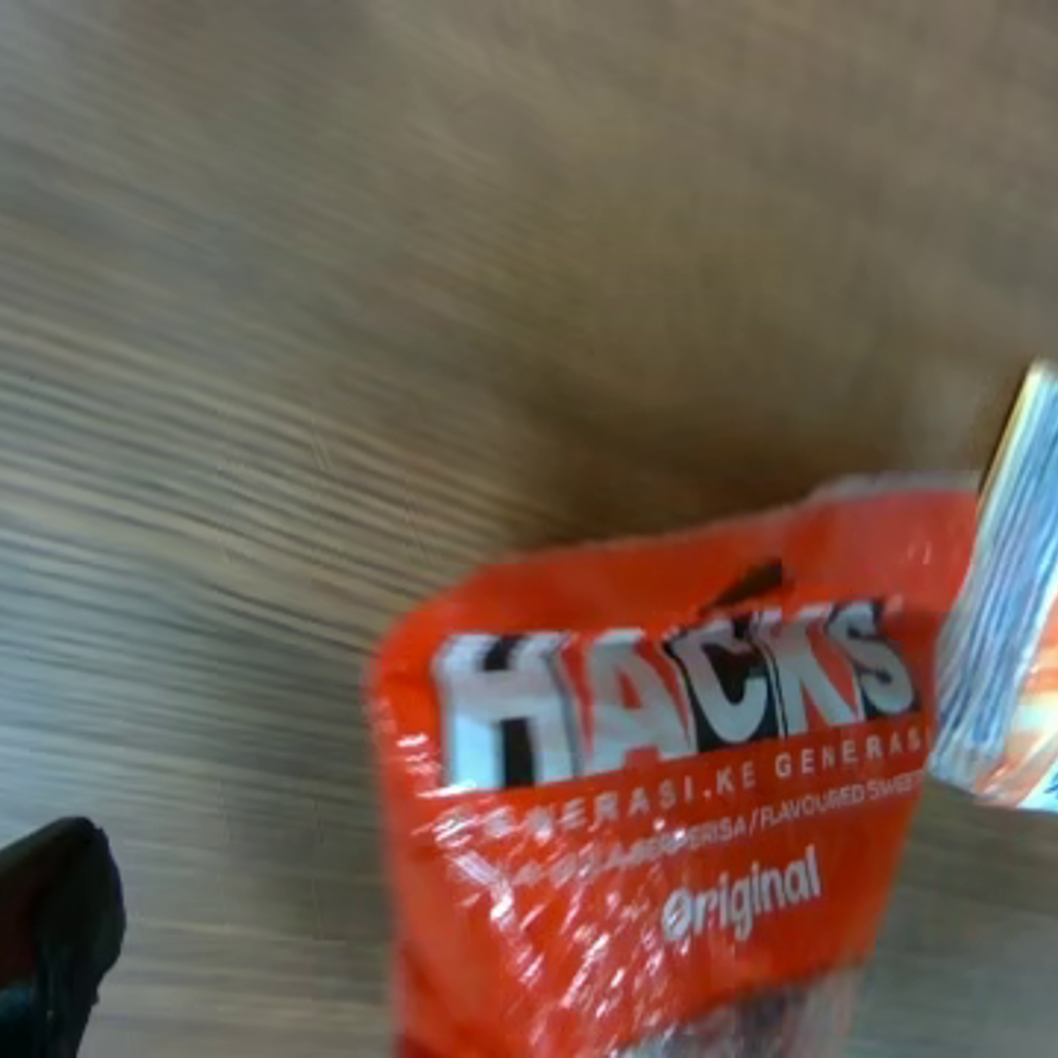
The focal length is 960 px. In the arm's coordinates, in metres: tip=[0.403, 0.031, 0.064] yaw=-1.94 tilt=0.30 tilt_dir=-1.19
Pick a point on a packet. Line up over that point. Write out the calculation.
Packet: at (615, 871)
Where the gripper would land: (545, 757)
Gap right in the image ≈ 0.009 m
Gap up in the image ≈ -0.017 m
Image right, in the arm's axes = (cos(yaw), sin(yaw)) = (cos(-1.94), sin(-1.94)) = (-0.361, -0.933)
Image up, in the arm's axes = (-sin(yaw), cos(yaw)) = (0.933, -0.361)
Move = gap right × image right + gap up × image up = 0.009 × (-0.361, -0.933) + (-0.017) × (0.933, -0.361) = (-0.019, -0.002) m
Goal = tip + move = (0.403, 0.031) + (-0.019, -0.002) = (0.384, 0.029) m
Distance to move = √((-0.019)² + (-0.002)²) = 0.019 m
Lined up already (within 0.02 m)? 0.019 < 0.02, so yes
